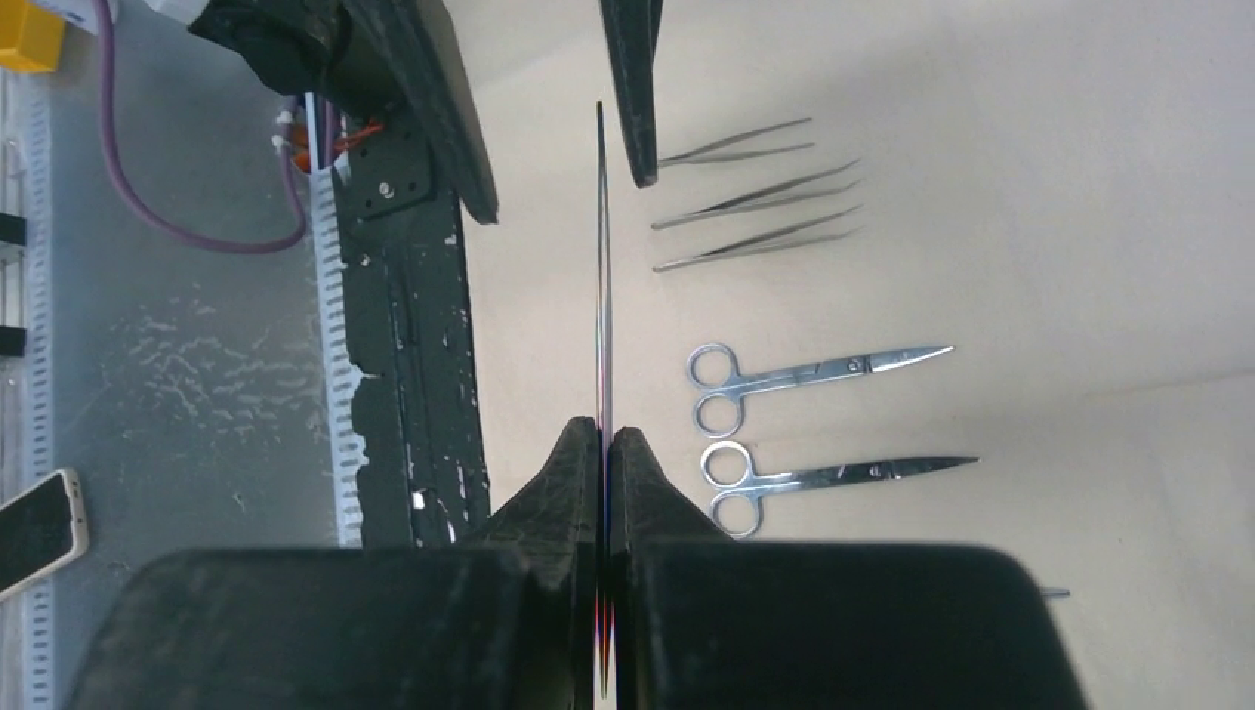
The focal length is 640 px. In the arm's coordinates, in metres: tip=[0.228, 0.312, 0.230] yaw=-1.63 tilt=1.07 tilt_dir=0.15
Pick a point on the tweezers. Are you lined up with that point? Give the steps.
Tweezers: at (746, 203)
Where the gripper would land if lowered vertically: (748, 453)
Gap right in the image ≈ 0.005 m
Gap up in the image ≈ 0.140 m
Image right, in the arm's axes = (cos(yaw), sin(yaw)) = (cos(-1.63), sin(-1.63)) = (-0.059, -0.998)
Image up, in the arm's axes = (-sin(yaw), cos(yaw)) = (0.998, -0.059)
Move = gap right × image right + gap up × image up = 0.005 × (-0.059, -0.998) + 0.140 × (0.998, -0.059) = (0.139, -0.013) m
New position = tip + move = (0.228, 0.312) + (0.139, -0.013) = (0.367, 0.299) m
Distance to move = √(0.139² + (-0.013)²) = 0.140 m
Lined up (within 0.02 m)? 0.140 ≥ 0.02, so no
